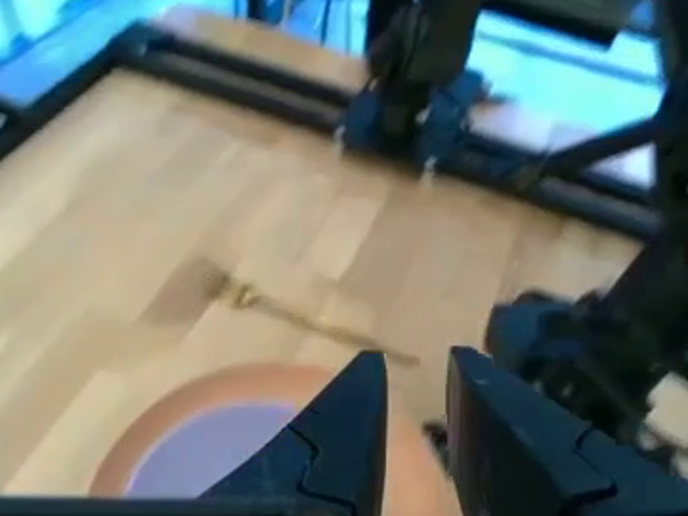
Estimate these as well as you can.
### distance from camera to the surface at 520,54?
around 260.7 centimeters

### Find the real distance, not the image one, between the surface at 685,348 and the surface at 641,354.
around 2.5 centimeters

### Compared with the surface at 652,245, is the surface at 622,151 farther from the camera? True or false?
true

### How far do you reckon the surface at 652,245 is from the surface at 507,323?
around 9.6 centimeters

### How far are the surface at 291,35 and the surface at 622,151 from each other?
around 46.5 centimeters

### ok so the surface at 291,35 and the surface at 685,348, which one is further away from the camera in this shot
the surface at 291,35

